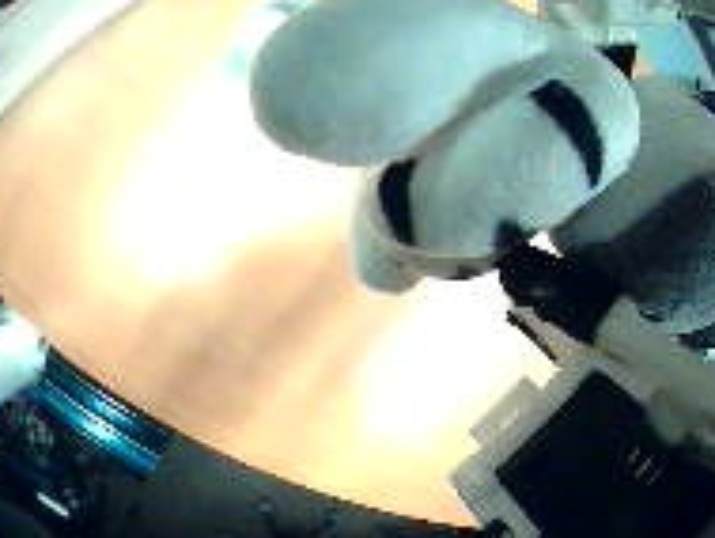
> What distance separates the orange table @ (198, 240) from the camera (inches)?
11.6
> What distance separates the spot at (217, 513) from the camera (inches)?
41.6
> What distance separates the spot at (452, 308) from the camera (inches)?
14.9
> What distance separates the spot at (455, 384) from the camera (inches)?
15.6
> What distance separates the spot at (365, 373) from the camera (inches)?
14.2
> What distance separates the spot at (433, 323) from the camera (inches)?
14.8
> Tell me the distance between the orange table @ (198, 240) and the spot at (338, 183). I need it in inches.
6.6
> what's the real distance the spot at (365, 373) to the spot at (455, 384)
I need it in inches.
6.0
